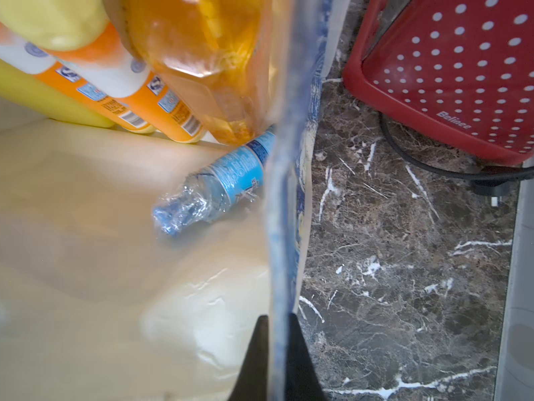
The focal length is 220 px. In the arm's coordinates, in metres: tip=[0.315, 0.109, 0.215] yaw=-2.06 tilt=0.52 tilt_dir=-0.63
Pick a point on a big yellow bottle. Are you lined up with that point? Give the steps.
Big yellow bottle: at (203, 42)
Going straight down, the gripper lands at: (278, 327)
Error right in the picture ≈ -0.039 m
Error up in the picture ≈ 0.129 m
Picture right, in the arm's axes = (cos(yaw), sin(yaw)) = (cos(-2.06), sin(-2.06)) = (-0.470, -0.883)
Picture up, in the arm's axes = (-sin(yaw), cos(yaw)) = (0.883, -0.470)
Move = error right × picture right + error up × picture up = -0.039 × (-0.470, -0.883) + 0.129 × (0.883, -0.470) = (0.132, -0.026) m
Goal = tip + move = (0.315, 0.109) + (0.132, -0.026) = (0.447, 0.083) m
Distance to move = √(0.132² + (-0.026)²) = 0.135 m
Lined up (within 0.02 m)? 0.135 ≥ 0.02, so no
